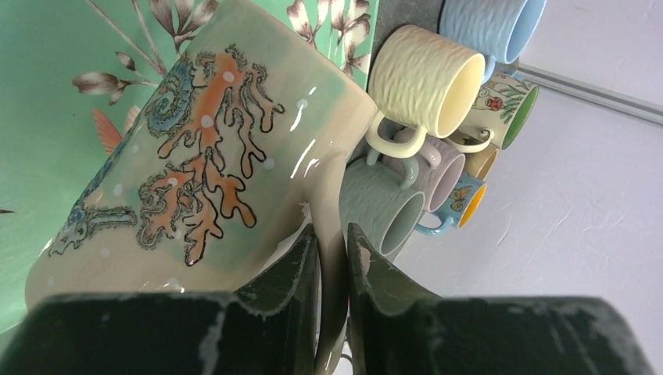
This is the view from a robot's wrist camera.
What's the camera's distance to point 44,56, in mm? Reply in plain English.
The camera is separated from point 44,56 by 150 mm.
What's the camera's distance to point 367,180, in mm? Reply in plain English.
The camera is separated from point 367,180 by 391 mm.
What's the camera's distance to point 607,260, in mm? Reply in plain English.
The camera is separated from point 607,260 by 646 mm.
What's the camera's distance to point 91,18, in mm? Reply in plain English.
The camera is separated from point 91,18 by 156 mm.
